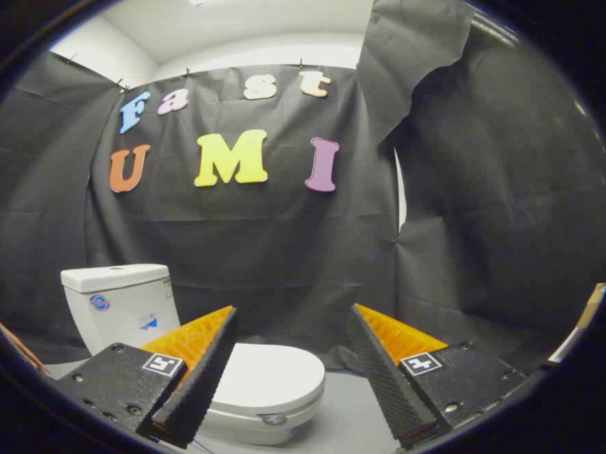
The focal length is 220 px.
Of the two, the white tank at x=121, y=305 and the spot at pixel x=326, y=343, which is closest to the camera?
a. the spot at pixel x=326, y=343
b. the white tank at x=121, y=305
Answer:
b.
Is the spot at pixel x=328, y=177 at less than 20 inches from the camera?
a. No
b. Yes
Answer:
a.
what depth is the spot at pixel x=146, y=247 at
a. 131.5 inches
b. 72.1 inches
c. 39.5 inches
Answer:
c.
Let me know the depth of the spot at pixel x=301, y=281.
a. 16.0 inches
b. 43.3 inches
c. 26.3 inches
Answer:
b.
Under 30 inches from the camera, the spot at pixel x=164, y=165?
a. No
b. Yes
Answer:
a.
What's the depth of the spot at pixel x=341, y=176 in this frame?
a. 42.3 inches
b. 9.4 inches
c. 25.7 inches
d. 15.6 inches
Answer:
a.
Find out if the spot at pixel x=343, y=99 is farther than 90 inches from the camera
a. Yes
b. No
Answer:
b.
